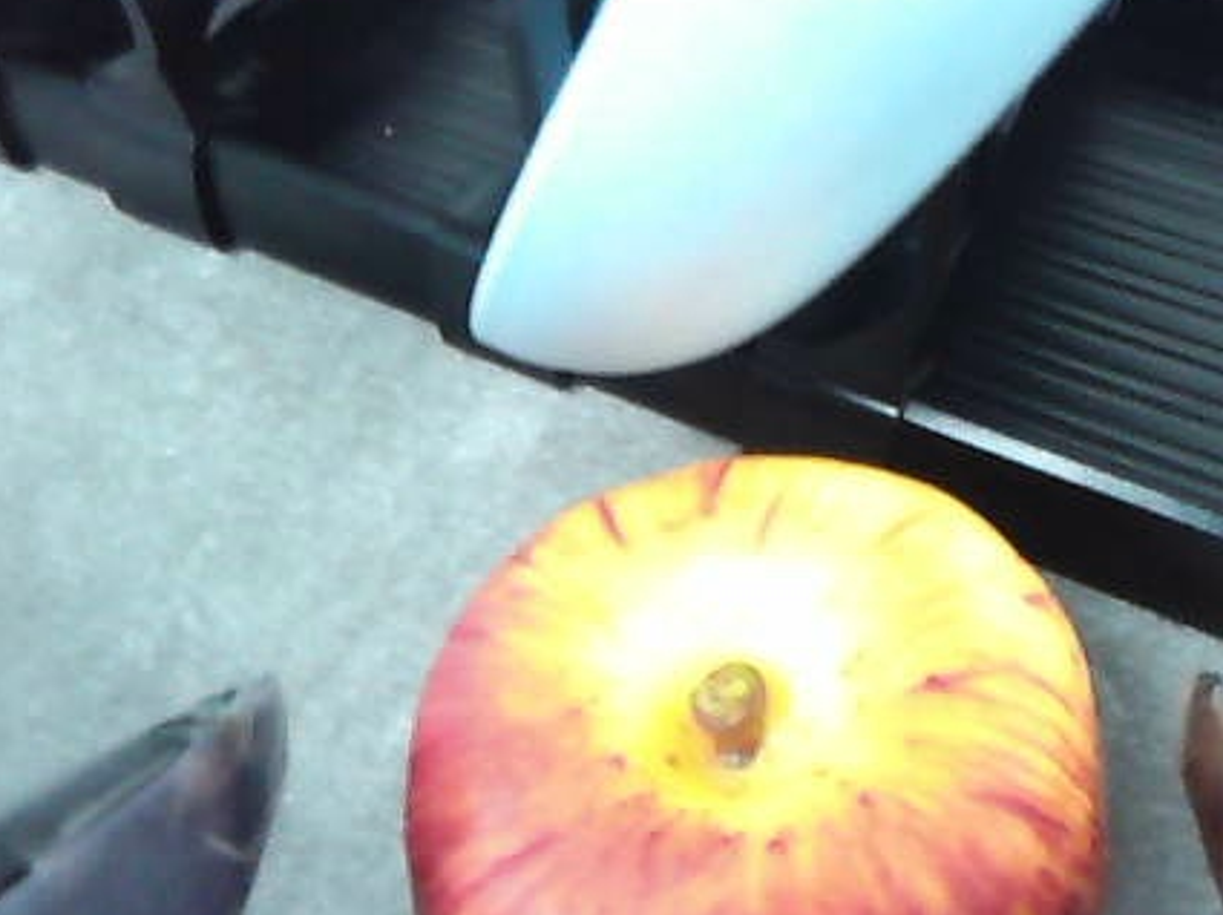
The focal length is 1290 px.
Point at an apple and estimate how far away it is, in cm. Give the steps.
Location: (755, 778)
Opposite edges: (406, 811), (1102, 797)
Size in pixels = sqrt((1102 - 406)^2 + (811 - 797)^2) = 696 px
True size: about 6.0 cm
Depth = focal length * true size / size in pixels = 1290 * 6.0 / 696 = 11.1 cm
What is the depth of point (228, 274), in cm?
22.2
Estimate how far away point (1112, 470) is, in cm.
18.5
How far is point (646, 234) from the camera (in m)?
0.116
